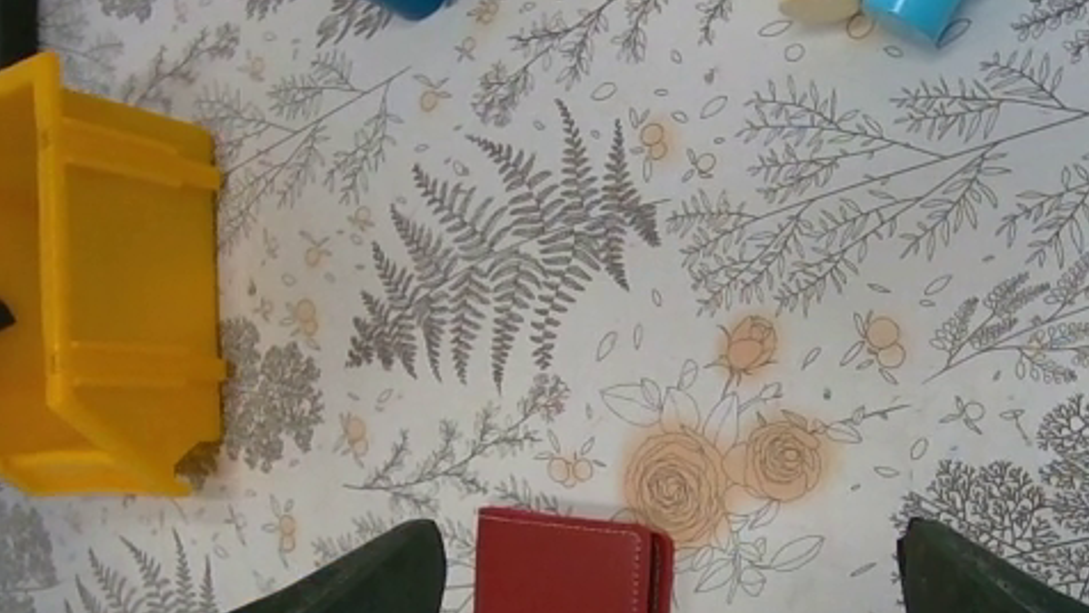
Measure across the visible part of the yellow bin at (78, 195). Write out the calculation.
True size ~ 17.4 cm
Edges: (85, 94), (85, 490)
Apparent size = 490 - 94 = 396 px
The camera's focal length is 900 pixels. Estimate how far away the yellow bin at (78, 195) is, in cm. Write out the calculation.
Distance from the camera = focal length * true size / apparent size = 900 * 17.4 / 396 = 39.5 cm
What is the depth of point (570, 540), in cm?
31.5
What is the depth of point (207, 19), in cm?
42.3
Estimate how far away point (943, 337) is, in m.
0.272
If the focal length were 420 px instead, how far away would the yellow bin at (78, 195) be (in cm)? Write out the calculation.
Distance from the camera = focal length * true size / apparent size = 420 * 17.4 / 396 = 18.5 cm
